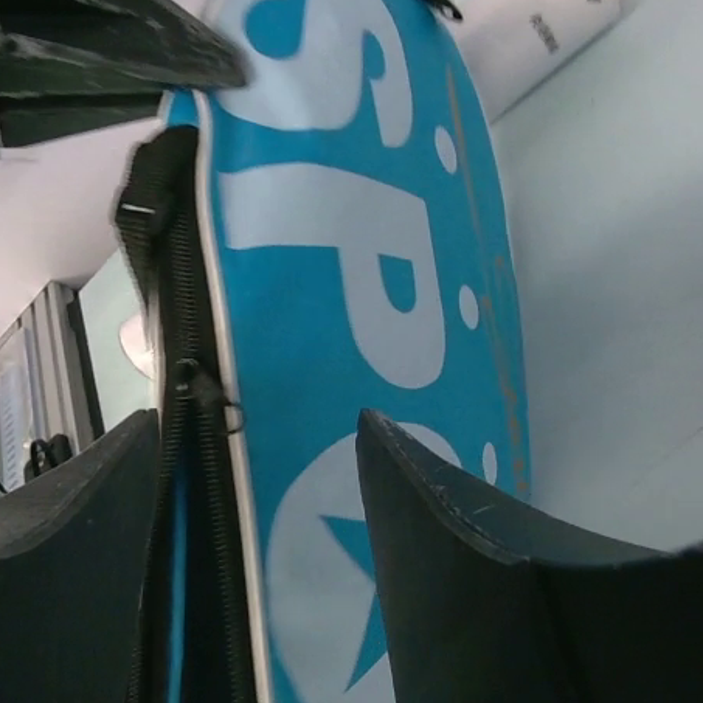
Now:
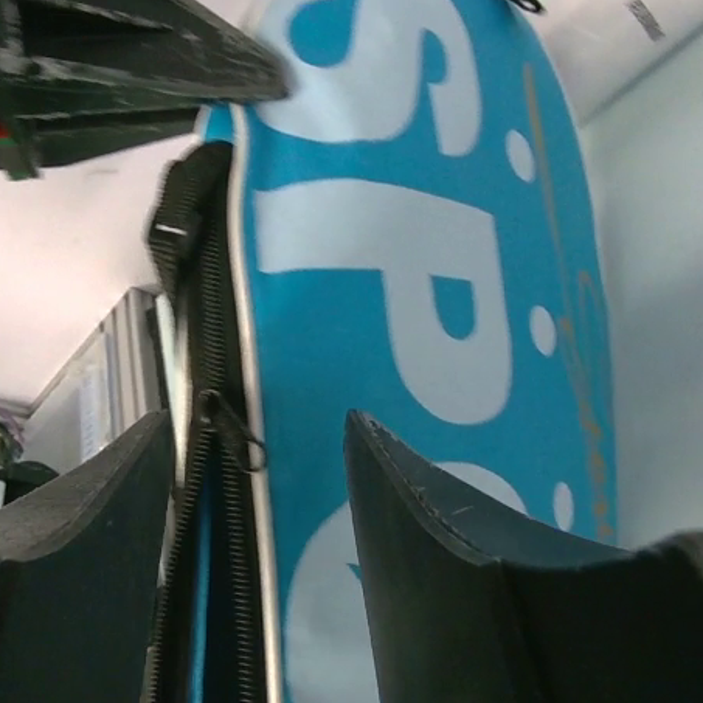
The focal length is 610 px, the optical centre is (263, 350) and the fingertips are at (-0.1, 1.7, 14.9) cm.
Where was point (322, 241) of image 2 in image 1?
[284, 220]
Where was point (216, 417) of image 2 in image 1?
[192, 384]
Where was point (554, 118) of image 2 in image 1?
[471, 117]
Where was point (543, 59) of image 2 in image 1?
[460, 63]
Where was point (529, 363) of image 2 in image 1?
[459, 336]
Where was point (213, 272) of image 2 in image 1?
[183, 248]
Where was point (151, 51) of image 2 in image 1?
[117, 36]
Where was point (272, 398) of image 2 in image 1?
[245, 364]
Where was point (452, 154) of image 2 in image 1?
[391, 145]
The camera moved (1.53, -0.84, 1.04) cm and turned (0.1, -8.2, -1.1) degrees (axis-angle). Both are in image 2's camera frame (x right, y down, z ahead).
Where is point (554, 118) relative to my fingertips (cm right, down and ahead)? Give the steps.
Match in image 1: (471, 117)
Lens distortion: small, but the point shifts too little to triangulate reliably
Estimated depth ≈ 26.7 cm
Right of the camera ≈ 12.9 cm
Down from the camera ≈ -10.3 cm
Offset = (right, down, depth) − fingertips = (12.9, -10.3, 26.7) − (-0.1, 1.7, 14.9) = (13.0, -12.0, 11.8) cm
Between the fingers? no
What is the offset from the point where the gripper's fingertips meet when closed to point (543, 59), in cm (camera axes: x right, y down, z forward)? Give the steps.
Match in image 1: (460, 63)
Lens distortion: small, but the point shifts too little to triangulate reliably
Estimated depth ≈ 26.8 cm
Right of the camera ≈ 12.5 cm
Down from the camera ≈ -13.0 cm
Offset = (right, down, depth) − fingertips = (12.5, -13.0, 26.8) − (-0.1, 1.7, 14.9) = (12.6, -14.7, 11.9) cm
Between the fingers? no
